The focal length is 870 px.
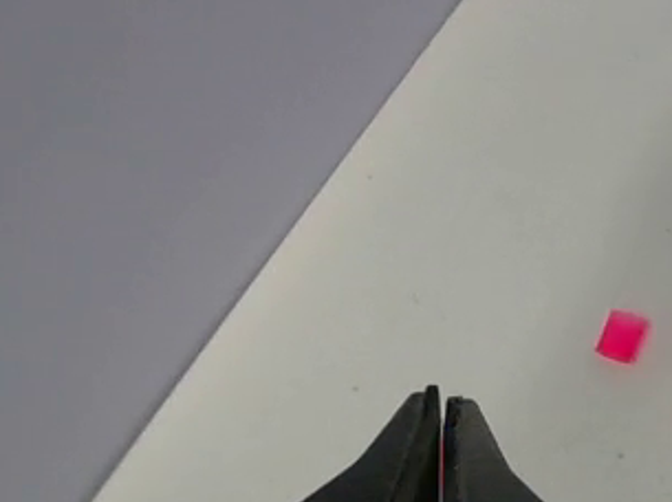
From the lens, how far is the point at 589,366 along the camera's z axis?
57.2cm

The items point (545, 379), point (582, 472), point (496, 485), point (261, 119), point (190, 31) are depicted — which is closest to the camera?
point (496, 485)

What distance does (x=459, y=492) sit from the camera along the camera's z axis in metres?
0.096

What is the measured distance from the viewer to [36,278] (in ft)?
2.012

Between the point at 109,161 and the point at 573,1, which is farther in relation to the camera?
the point at 573,1

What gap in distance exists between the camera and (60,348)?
64.5cm

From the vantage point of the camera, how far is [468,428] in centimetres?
12.2

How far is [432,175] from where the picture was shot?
0.715m

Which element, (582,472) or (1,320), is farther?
(1,320)

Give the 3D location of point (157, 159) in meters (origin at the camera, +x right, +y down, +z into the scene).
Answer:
(-0.123, -0.064, 0.645)

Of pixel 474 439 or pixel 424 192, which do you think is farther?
pixel 424 192

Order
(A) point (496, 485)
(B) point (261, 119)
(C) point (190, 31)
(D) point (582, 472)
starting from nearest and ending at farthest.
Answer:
(A) point (496, 485), (D) point (582, 472), (C) point (190, 31), (B) point (261, 119)

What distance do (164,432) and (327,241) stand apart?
8.02 inches

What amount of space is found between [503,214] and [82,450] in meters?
0.371

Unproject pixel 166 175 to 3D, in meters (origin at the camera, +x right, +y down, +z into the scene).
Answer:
(-0.119, -0.054, 0.655)

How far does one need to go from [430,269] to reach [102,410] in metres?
0.274

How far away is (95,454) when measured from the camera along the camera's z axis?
70.2cm

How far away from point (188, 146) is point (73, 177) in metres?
0.088

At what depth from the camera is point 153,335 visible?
27.44 inches

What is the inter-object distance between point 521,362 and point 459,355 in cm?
4.8

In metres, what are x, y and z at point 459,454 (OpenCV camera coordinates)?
(0.016, 0.026, 0.109)

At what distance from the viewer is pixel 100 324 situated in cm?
66.2

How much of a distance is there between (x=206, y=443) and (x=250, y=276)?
0.144m
